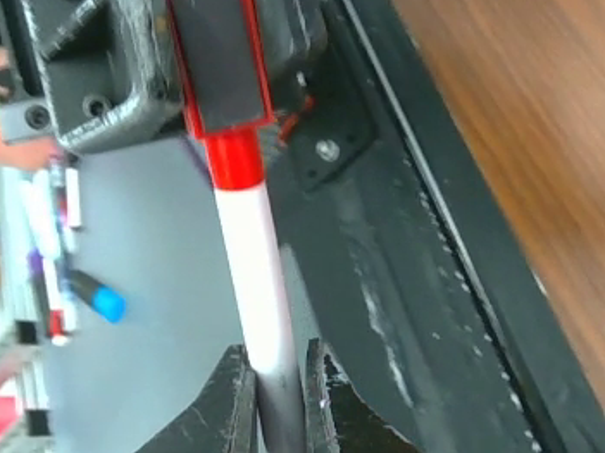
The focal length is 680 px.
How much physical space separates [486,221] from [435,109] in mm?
82

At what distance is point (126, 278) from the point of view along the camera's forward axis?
639 millimetres

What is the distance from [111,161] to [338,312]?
0.358m

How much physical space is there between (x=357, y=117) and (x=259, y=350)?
1.141 feet

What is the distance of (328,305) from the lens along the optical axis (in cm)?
44.8

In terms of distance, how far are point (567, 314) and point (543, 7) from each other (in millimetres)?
168

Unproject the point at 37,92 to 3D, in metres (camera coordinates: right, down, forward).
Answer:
(-0.064, -0.032, 0.165)

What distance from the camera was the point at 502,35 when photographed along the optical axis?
0.395 metres

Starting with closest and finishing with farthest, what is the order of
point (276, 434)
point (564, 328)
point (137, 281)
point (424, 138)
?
point (276, 434)
point (564, 328)
point (424, 138)
point (137, 281)

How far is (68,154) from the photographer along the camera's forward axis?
2.428 feet

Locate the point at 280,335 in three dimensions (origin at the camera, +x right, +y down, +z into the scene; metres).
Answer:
(-0.004, 0.019, 0.119)

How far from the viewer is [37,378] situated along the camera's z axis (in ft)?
2.438

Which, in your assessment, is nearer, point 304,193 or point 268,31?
point 268,31

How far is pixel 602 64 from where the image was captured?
1.144 feet

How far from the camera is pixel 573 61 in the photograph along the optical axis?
361mm

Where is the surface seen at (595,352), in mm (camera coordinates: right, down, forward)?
(142, 61, 327)

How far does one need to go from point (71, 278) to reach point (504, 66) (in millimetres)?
486

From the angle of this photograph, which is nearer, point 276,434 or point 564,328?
point 276,434

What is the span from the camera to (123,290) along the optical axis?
640 millimetres

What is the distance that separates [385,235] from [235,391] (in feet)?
1.079

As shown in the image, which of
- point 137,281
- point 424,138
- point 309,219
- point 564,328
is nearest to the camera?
point 564,328

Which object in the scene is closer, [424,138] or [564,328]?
[564,328]

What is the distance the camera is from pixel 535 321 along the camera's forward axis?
1.154 ft
